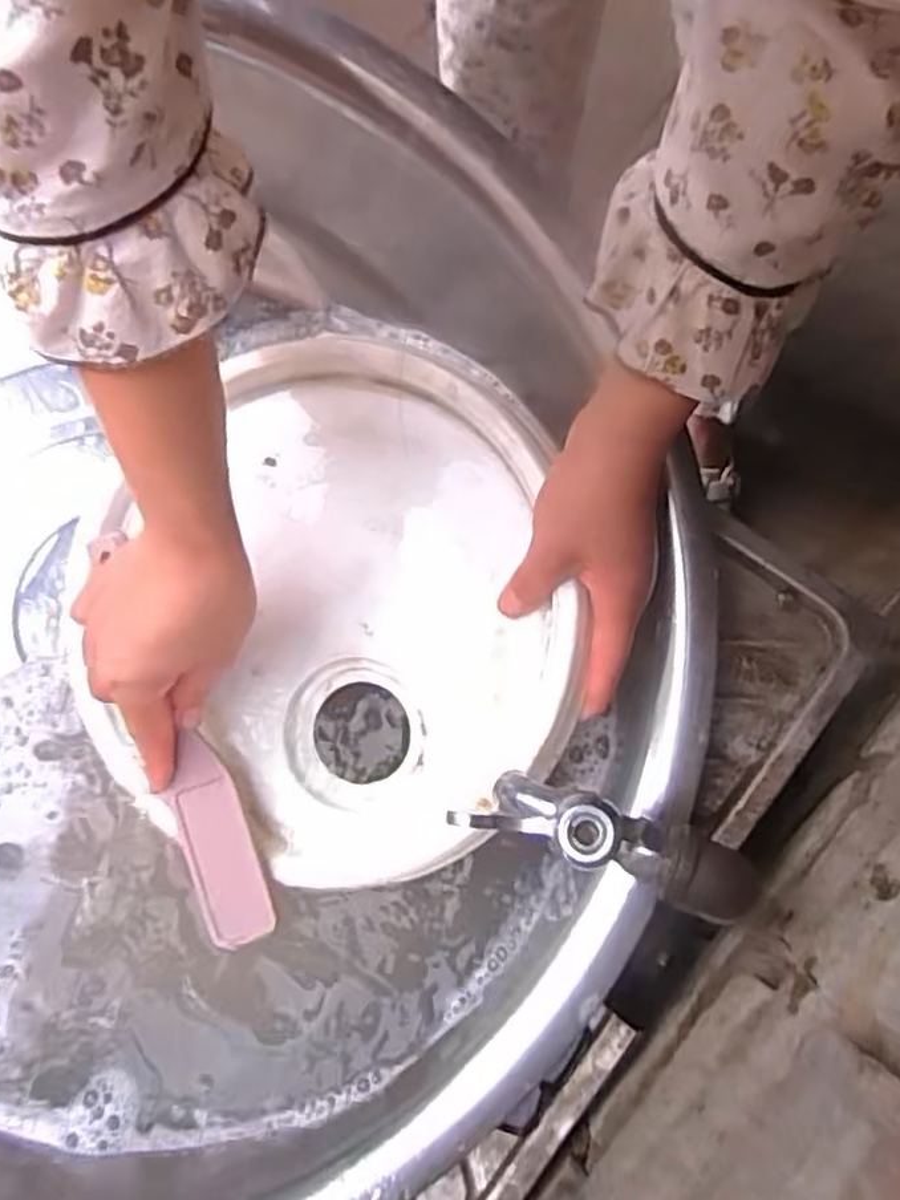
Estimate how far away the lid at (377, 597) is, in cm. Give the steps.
Edges: (377, 335), (377, 888)
Real size ≈ 30.8 cm
Size in the image = 888 - 335 = 553 px
Focal length ≈ 830 px
Depth = focal length * real size / size in the image = 830 * 30.8 / 553 = 46.2 cm
